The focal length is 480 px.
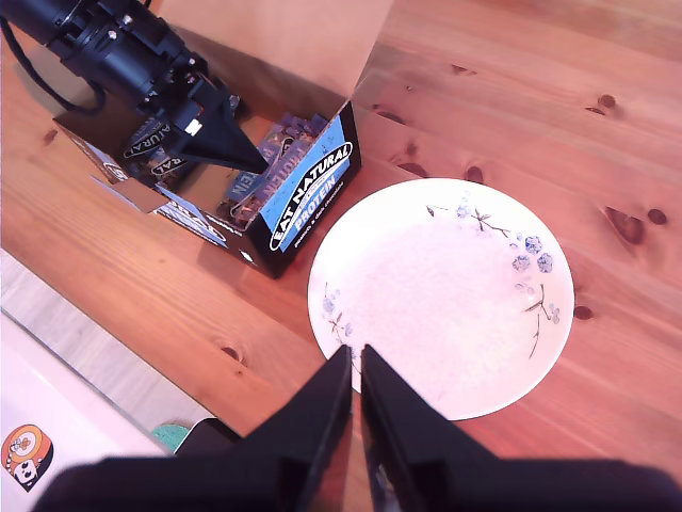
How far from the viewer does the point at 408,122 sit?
1.583 ft

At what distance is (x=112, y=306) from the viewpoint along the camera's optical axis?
432mm

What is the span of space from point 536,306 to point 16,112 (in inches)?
24.06

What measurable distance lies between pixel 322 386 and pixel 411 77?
46.7cm

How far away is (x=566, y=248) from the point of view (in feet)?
1.30

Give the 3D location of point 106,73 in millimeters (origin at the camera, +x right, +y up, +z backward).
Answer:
(-152, 117, -305)

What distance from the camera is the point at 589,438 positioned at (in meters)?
0.33

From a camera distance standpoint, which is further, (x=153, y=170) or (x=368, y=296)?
(x=153, y=170)

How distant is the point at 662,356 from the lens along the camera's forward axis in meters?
0.35

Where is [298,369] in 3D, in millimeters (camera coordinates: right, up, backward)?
(-39, -88, -382)

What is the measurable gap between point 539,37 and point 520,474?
55.4cm

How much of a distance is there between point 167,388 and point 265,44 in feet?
1.00

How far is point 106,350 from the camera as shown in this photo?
0.41 meters

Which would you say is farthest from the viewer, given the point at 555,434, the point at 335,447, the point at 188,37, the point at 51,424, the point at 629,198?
the point at 188,37

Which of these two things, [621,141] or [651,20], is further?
[651,20]

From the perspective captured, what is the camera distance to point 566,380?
1.152ft

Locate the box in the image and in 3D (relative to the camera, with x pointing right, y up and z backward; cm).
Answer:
(308, 187), at (-3.2, 5.8, -39.1)

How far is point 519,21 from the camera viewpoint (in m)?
0.53
